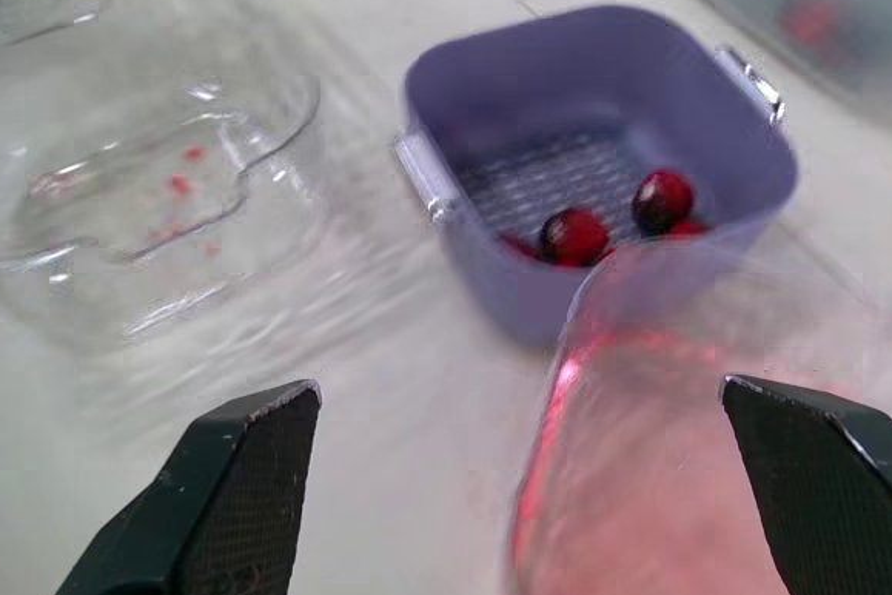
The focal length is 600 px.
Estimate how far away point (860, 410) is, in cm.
7.4
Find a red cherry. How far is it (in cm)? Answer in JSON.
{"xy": [664, 196], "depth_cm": 28.9}
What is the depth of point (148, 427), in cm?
24.5
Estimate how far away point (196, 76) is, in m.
0.345
